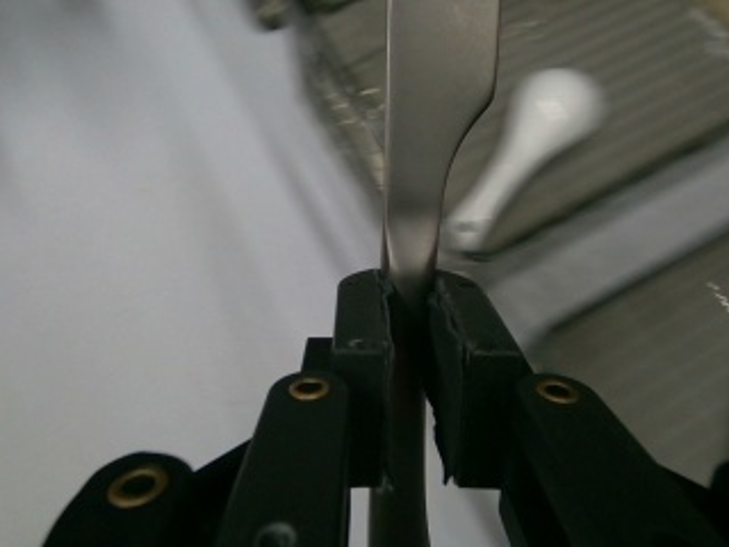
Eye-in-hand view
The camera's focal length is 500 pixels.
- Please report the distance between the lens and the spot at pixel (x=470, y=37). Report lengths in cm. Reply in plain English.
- Its depth is about 9.3 cm.
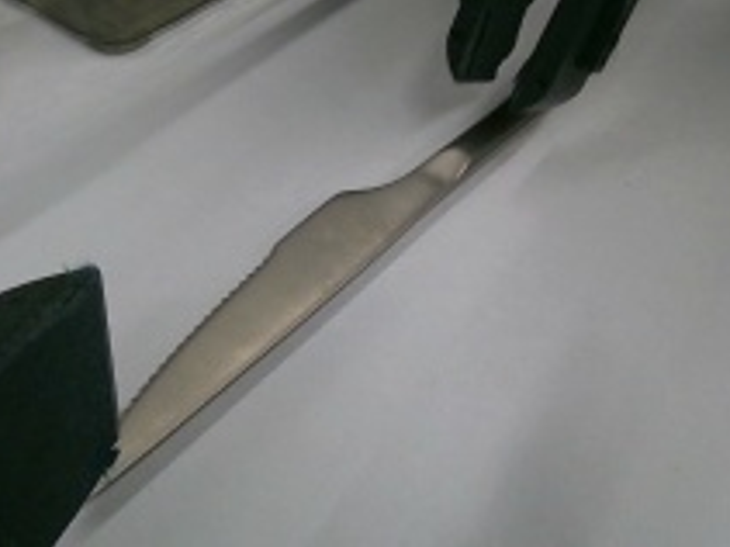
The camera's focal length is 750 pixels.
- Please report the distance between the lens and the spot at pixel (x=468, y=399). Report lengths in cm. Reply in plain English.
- Its depth is about 16.6 cm.
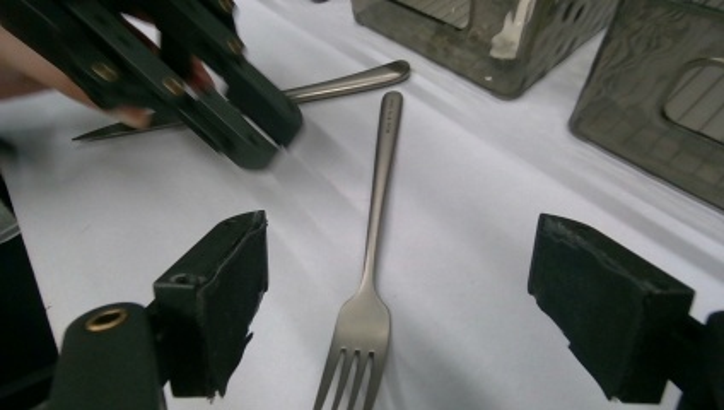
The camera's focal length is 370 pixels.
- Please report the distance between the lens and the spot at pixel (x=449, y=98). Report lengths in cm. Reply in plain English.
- Its depth is about 22.7 cm.
